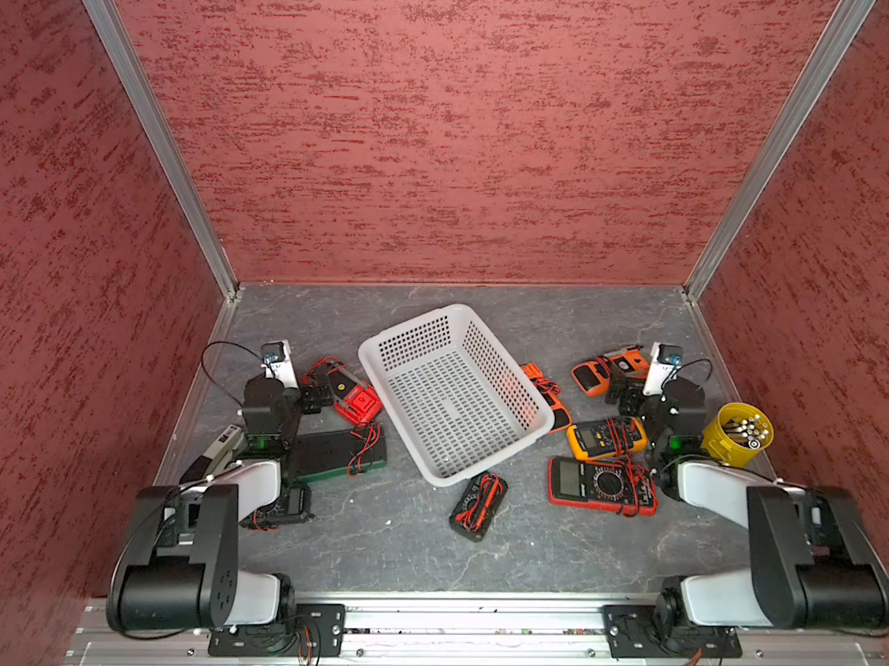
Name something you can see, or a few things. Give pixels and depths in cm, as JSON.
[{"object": "green multimeter face down", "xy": [319, 454], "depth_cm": 91.5}, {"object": "small black multimeter", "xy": [298, 504], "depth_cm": 84.4}, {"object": "black multimeter with red leads", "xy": [471, 517], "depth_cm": 82.2}]
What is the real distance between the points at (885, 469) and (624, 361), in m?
0.44
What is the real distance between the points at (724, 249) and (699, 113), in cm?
36.7
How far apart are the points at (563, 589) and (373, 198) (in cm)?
84.4
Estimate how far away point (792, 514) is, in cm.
46.9
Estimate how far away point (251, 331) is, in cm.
115.1
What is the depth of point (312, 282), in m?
1.26
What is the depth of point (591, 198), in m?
1.07
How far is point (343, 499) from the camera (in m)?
0.89
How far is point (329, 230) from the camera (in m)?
1.13
